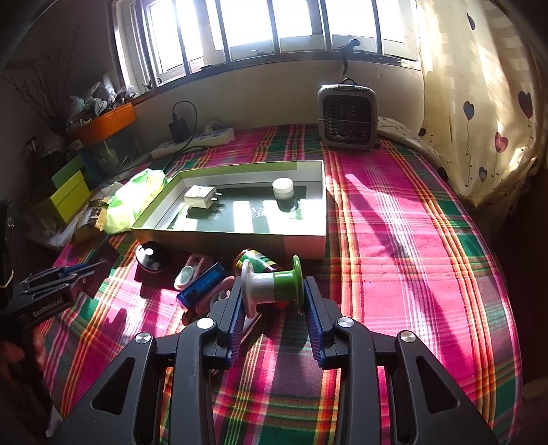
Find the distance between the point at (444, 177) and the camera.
approx. 352 millimetres
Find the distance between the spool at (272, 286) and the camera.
approx. 103 millimetres
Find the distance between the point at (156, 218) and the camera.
approx. 285 millimetres
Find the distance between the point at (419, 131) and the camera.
approx. 446 millimetres
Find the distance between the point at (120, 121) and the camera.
approx. 487 millimetres
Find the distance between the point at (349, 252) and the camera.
approx. 206 millimetres
